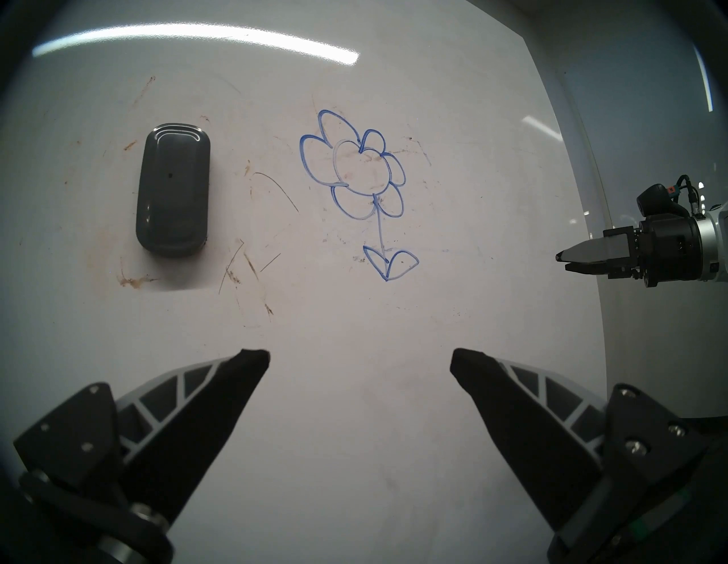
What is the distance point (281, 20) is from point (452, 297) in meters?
0.461

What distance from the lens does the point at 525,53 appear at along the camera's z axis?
0.676 m

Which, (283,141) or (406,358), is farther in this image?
(406,358)

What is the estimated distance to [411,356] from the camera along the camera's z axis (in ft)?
1.143

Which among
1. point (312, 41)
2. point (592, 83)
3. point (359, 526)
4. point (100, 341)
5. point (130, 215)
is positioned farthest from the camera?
point (592, 83)

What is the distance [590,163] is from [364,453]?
217.1 centimetres

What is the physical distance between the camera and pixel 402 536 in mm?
306

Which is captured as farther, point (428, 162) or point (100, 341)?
point (428, 162)

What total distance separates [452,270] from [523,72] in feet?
2.189

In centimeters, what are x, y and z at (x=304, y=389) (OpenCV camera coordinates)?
(-6.0, 11.4, 28.1)

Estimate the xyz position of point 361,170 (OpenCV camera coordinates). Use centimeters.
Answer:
(-0.2, -14.1, 34.9)

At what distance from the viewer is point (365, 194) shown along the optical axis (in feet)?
1.142

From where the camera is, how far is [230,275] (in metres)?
0.262

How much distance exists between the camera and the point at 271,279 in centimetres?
28.1

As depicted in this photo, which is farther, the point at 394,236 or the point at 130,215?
the point at 394,236

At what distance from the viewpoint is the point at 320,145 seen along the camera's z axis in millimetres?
327

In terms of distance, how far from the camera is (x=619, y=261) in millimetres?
238

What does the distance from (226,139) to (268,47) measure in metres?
0.154

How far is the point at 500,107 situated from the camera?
534mm

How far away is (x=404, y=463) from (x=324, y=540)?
0.129 m

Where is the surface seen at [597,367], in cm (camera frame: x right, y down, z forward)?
(58.1, 21.7, 59.8)

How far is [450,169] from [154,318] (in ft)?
1.436

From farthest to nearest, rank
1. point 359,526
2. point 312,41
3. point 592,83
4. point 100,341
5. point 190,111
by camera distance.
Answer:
1. point 592,83
2. point 312,41
3. point 359,526
4. point 190,111
5. point 100,341
